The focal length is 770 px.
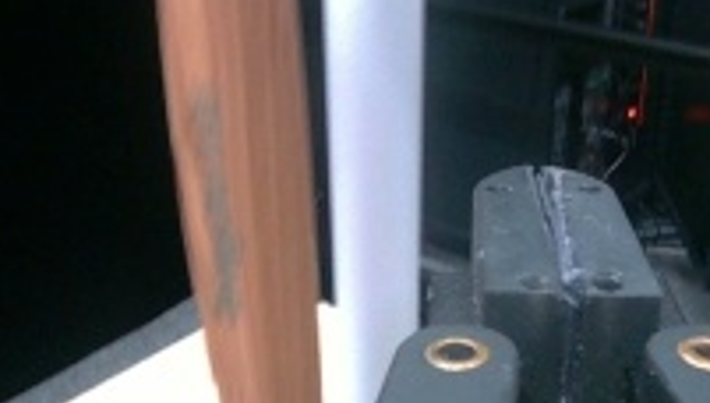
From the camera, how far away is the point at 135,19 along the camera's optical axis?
1.376 m

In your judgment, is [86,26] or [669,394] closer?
[669,394]

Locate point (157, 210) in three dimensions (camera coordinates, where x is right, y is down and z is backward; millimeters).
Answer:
(-372, 16, -1551)

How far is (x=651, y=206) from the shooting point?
201.2cm

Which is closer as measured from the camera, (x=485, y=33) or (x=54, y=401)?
(x=485, y=33)

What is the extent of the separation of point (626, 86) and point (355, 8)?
6.428 feet

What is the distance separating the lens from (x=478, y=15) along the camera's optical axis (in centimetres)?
123.2

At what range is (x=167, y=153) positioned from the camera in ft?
5.010

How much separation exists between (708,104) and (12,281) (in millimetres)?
1399

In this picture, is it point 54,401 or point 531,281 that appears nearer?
point 531,281

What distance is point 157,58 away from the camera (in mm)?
1433

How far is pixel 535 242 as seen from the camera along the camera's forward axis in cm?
8.7

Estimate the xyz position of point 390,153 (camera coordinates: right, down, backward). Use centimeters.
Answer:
(0.8, -1.0, -16.0)

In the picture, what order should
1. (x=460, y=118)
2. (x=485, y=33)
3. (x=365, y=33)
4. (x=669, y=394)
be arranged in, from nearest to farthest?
(x=669, y=394) → (x=365, y=33) → (x=485, y=33) → (x=460, y=118)

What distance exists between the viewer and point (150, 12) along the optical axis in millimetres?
1394

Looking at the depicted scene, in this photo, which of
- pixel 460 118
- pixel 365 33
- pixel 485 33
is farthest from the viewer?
pixel 460 118

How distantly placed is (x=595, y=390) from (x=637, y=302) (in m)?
0.011

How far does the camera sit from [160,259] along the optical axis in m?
1.594

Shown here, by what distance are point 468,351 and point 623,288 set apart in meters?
0.019

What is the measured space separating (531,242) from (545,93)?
1561 millimetres

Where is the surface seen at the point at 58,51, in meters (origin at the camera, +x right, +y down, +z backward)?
(-0.463, -0.239, -1.292)

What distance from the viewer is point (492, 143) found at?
1716mm

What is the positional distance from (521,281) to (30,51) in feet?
4.294
